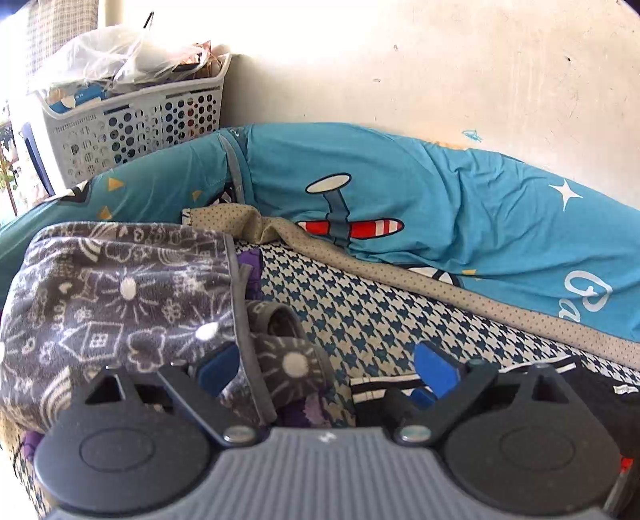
Query: Is the houndstooth bed located at column 360, row 304 nearer the camera than the point at column 126, row 282, or is it the reverse? Reply in plain English. Answer 'can't see it' if you can't see it.
Result: The closer one is the point at column 126, row 282.
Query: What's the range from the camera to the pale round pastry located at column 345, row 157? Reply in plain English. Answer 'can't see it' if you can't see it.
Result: can't see it
Query: Find the distance between the point at column 201, row 74 and the camera. Reply in plain English.
Result: Roughly 16.8 inches from the viewpoint.
Query: Estimate the real-world distance between the point at column 249, row 323 and the point at column 286, row 347. Reply in plain English.
Result: Looks like 1.6 inches.
